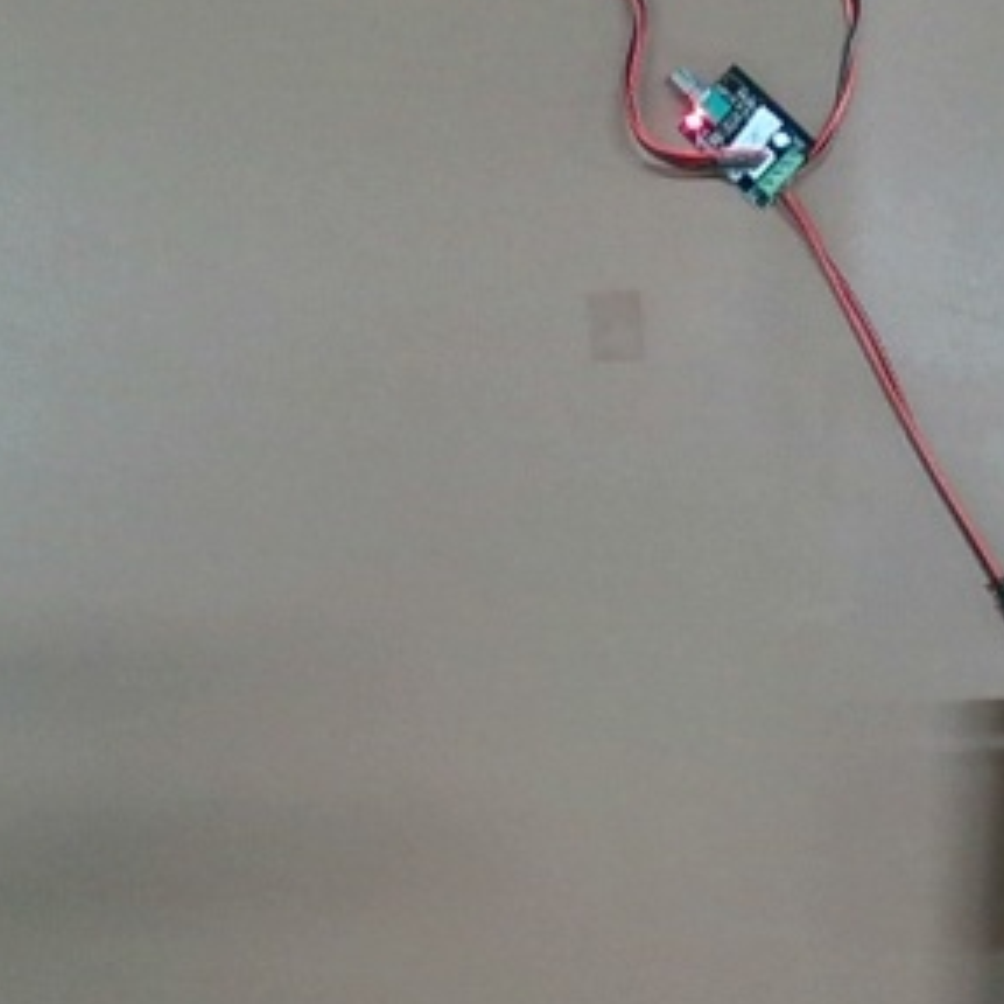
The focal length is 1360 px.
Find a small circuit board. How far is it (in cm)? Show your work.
Location: (732, 117)
Edge pixels: (681, 71), (792, 177)
Apparent size = sqrt((792 - 681)^2 + (177 - 71)^2) = 153 px
Physical size ≈ 6.4 cm
Depth = focal length * physical size / apparent size = 1360 * 6.4 / 153 = 56.9 cm
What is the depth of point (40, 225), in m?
0.563
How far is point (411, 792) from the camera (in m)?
0.604
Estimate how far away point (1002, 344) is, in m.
0.585
